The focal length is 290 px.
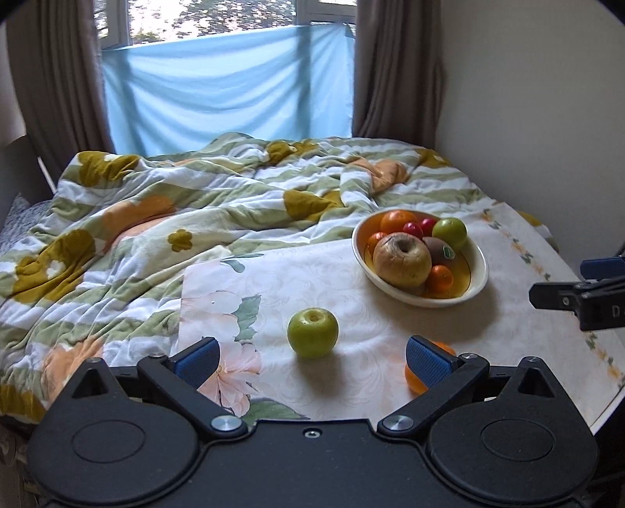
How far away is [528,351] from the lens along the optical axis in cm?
29.0

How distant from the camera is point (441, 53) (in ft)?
3.445

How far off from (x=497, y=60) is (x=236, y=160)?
1.159 m

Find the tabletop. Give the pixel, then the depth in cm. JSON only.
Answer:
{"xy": [352, 280], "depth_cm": 38.0}

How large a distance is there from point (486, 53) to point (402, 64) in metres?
0.469

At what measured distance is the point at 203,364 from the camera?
12.3 centimetres

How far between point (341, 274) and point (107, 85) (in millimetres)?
1540

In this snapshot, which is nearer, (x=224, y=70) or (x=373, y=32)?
(x=373, y=32)

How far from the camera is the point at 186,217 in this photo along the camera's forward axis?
28.66 inches

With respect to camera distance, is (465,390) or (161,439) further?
(465,390)

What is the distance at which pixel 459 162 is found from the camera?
1.234m

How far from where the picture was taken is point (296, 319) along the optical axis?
0.282 meters

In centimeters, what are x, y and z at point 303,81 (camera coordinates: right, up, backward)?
(-4.4, 100.0, -128.2)

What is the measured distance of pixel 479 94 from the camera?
94.3 cm

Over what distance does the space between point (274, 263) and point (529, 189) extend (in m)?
1.045

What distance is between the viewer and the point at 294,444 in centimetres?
5.6

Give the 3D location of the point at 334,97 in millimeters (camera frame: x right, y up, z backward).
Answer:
(120, 960, -1389)

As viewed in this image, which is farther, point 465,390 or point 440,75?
point 440,75
